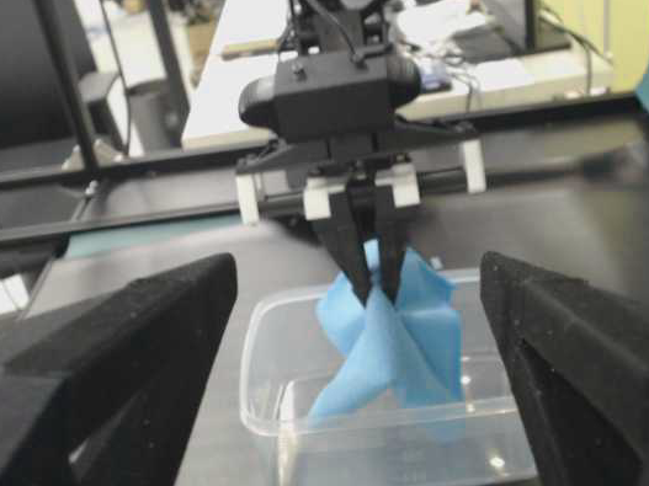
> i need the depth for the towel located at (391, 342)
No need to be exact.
449 millimeters
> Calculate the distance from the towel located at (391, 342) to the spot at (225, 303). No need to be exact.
305 millimeters
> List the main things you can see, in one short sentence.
I can see a black robot arm with a gripper, a blue cloth, a clear plastic container, a dark table and a cluttered white desk behind it.
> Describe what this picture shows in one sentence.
A black robot gripper holds a blue cloth over a clear plastic container on a table, seen between the dark fingers of another gripper in the foreground.
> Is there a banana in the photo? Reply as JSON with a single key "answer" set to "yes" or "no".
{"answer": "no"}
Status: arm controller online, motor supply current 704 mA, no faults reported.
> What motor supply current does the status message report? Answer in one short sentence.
The motor supply current is 704 mA.
